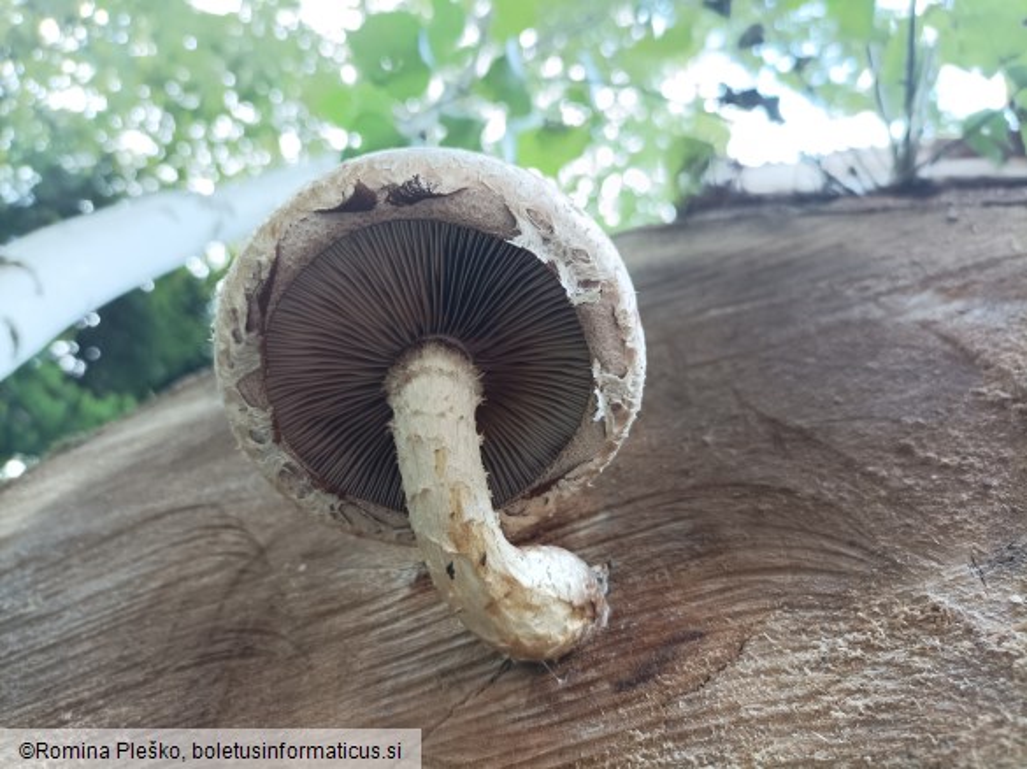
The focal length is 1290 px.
gripper opening for the mushroom: 76 millimetres
the curved stem at (471, 527) width (real): 15 millimetres
the curved stem at (471, 527) / the mushroom at (438, 374) distance: 31 millimetres
measured depth of the curved stem at (471, 527): 227 millimetres
